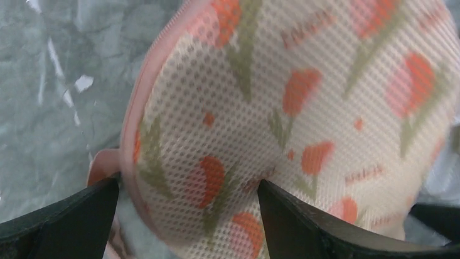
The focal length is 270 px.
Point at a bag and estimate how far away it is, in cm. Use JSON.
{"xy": [309, 113], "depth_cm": 12.5}
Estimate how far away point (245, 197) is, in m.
0.141
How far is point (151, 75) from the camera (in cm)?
9.6
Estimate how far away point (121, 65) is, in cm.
13.4
